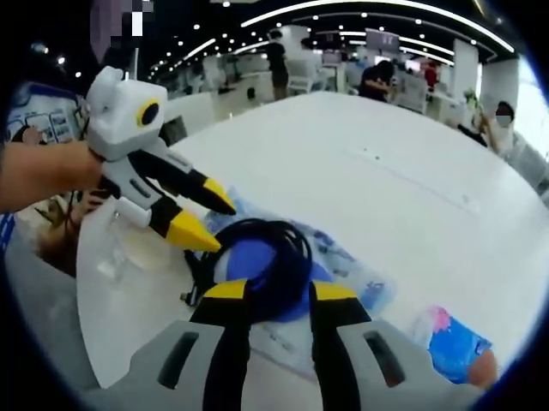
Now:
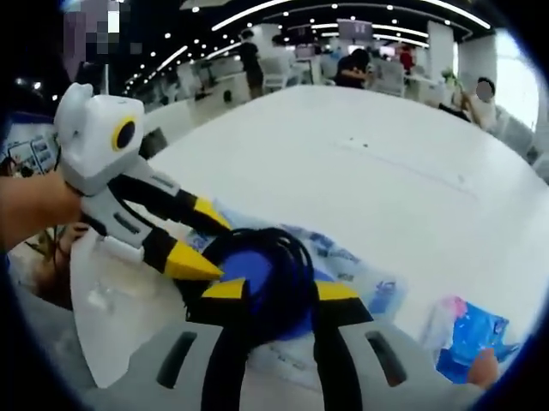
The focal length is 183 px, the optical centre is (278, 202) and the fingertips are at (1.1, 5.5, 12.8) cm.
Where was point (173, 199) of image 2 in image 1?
[186, 176]
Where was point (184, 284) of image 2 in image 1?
[192, 263]
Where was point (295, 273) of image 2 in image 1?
[296, 262]
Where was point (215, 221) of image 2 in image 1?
[222, 200]
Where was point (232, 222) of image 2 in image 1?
[245, 212]
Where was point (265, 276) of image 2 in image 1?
[268, 262]
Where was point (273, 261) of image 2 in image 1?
[277, 249]
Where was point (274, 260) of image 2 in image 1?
[277, 249]
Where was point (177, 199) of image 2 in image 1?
[189, 177]
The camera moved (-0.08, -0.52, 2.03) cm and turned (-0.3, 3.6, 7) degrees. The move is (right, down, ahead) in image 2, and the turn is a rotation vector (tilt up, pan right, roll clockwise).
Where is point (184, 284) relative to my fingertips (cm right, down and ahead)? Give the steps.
Match in image 1: (192, 263)
Lens distortion: too large to triangulate
Estimated depth ≈ 14.0 cm
Right of the camera ≈ -8.7 cm
Down from the camera ≈ 7.7 cm
Offset = (right, down, depth) - fingertips = (-8.7, 7.7, 14.0) - (1.1, 5.5, 12.8) = (-9.8, 2.2, 1.2) cm
Between the fingers? no
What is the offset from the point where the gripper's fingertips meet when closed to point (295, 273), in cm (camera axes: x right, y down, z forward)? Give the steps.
Match in image 1: (296, 262)
Lens distortion: too large to triangulate
Estimated depth ≈ 13.4 cm
Right of the camera ≈ 1.3 cm
Down from the camera ≈ 5.6 cm
Offset = (right, down, depth) - fingertips = (1.3, 5.6, 13.4) - (1.1, 5.5, 12.8) = (0.2, 0.1, 0.6) cm
Between the fingers? maybe
